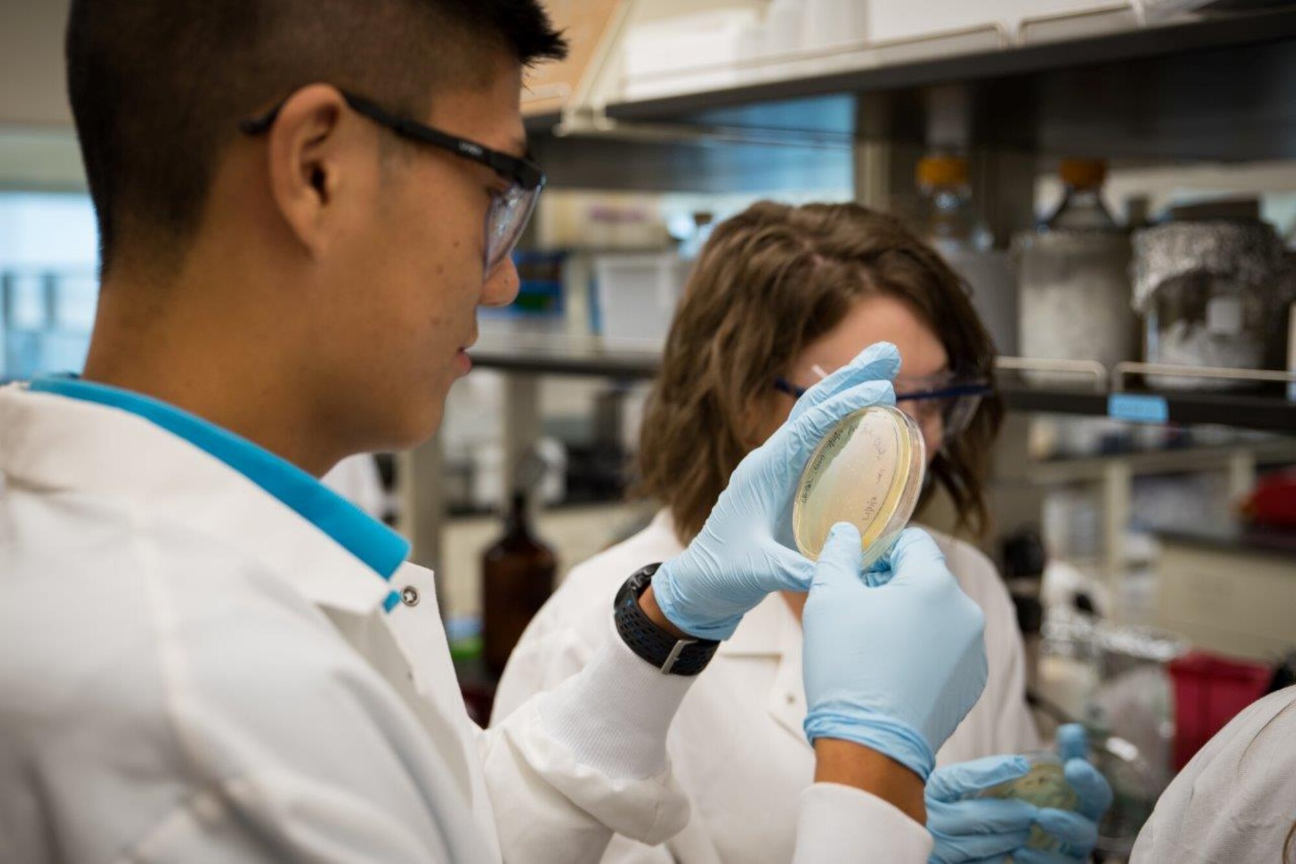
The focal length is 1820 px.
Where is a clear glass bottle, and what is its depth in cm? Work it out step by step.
Pixel: (1076, 281)
Endpoints: (1070, 385), (1081, 159)
Size in the image = sqrt((1081 - 1070)**2 + (385 - 159)**2) = 226 px
Physical size ~ 18.6 cm
Depth = focal length * physical size / size in the image = 1820 * 18.6 / 226 = 149.8 cm
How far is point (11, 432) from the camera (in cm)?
97.6
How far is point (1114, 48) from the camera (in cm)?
120.5
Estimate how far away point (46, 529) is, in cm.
92.7
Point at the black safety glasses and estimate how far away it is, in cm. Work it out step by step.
Pixel: (500, 163)
Endpoints: (280, 103), (534, 207)
Size in the image = sqrt((534 - 280)**2 + (207 - 103)**2) = 274 px
Physical size ~ 15.5 cm
Depth = focal length * physical size / size in the image = 1820 * 15.5 / 274 = 103.0 cm
